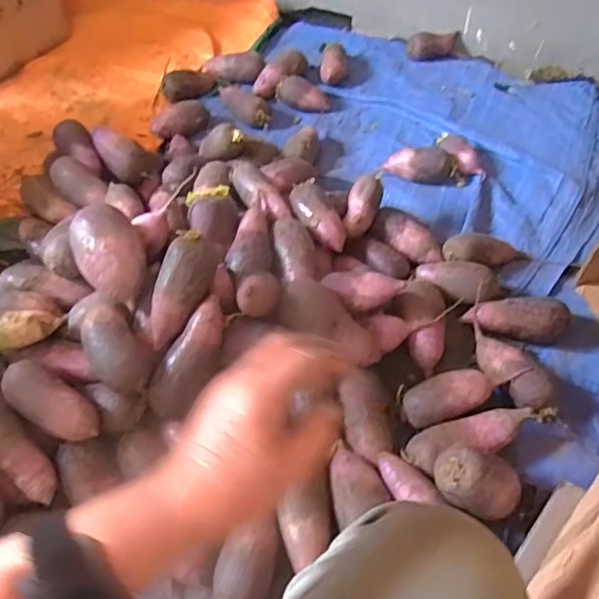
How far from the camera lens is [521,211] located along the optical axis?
3.531 feet

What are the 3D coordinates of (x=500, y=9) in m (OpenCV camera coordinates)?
(0.465, -0.671, 1.306)

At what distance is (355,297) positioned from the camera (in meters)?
0.837

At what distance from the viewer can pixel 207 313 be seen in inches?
30.76

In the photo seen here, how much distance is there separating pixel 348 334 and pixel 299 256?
169 mm

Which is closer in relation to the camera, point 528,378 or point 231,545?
point 231,545

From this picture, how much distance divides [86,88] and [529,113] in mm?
1054

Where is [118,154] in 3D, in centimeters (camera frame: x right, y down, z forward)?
(-33.6, -27.0, 105.1)

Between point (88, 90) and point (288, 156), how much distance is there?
62.0cm

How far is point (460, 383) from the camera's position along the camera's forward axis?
800 mm

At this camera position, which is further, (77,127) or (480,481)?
(77,127)

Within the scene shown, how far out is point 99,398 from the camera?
785 mm

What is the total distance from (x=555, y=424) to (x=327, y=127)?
0.784m

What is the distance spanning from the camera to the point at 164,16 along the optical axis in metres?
1.585

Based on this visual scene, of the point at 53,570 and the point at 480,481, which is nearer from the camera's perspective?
the point at 53,570

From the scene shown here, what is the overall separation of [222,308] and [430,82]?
86.2cm

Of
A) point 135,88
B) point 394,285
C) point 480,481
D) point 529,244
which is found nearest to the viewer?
point 480,481

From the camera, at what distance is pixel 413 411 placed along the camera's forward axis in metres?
0.805

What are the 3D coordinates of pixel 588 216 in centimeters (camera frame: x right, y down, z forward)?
(53.5, -15.5, 104.7)

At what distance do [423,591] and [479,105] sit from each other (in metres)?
1.186

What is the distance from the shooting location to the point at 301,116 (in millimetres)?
1266

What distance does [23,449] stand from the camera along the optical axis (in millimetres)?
726

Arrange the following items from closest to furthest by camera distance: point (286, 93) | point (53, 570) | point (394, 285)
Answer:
point (53, 570)
point (394, 285)
point (286, 93)
